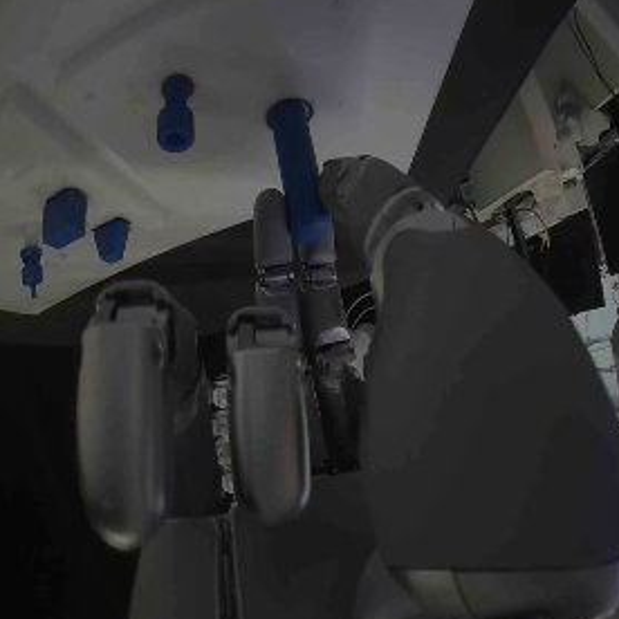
(1) distance camera point column 528, row 32
A: 0.064 metres
B: 0.097 metres
C: 0.146 metres
Solution: B
(2) Point column 407, row 95 and point column 528, row 32: distance?
A: 0.071 metres
B: 0.039 metres
C: 0.022 metres
D: 0.012 metres
Solution: A
(3) In the actual world, point column 395, row 61 is how far from point column 555, row 209?
A: 1.791 metres
B: 1.171 metres
Solution: B
(4) Estimate the distance from the camera to point column 395, row 61.
A: 0.114 metres
B: 0.203 metres
Solution: A
(5) Find which of point column 171, row 43 and point column 555, row 209 lies farther from the camera.
A: point column 171, row 43
B: point column 555, row 209
Solution: B
(6) what depth is point column 407, row 95 at
A: 0.136 metres
B: 0.256 metres
C: 0.482 metres
Solution: A
(7) Looking at this photo, what's the depth of point column 176, row 272?
A: 0.456 metres
B: 0.747 metres
C: 0.278 metres
D: 0.170 metres
Solution: C
(8) Is point column 220, row 140 less than 0.07 metres out from the lens?
A: Yes
B: No
Solution: B
